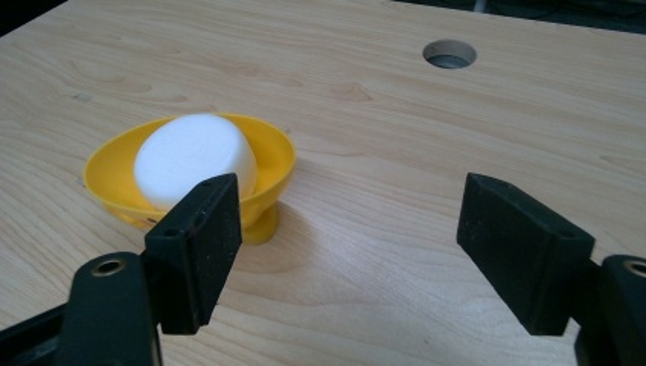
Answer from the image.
1. Quick one: depth of the yellow bowl at 113,177 (mm)? Number only.
203
2. Determine the additional camera distance of the point at 51,37 over the point at 454,229. I need it in mm. Number only.
214
3. From this vantage point, how far off is the point at 276,282 (mm)? Number only.
199
4. Camera distance of the point at 559,276 (mm)? Number only.
69
5. At what distance from the camera does the point at 456,299 appear (mm)? Number only.
183
6. Where along the depth axis is the point at 258,40, counting from the camera (mm)? Number only.
368
7. Tell me the distance between the camera and the point at 395,125. I need it in mm. Number only.
268
8. Length of the straight line joining the point at 276,282 and the yellow bowl at 113,177 (mm)? Number only.
119
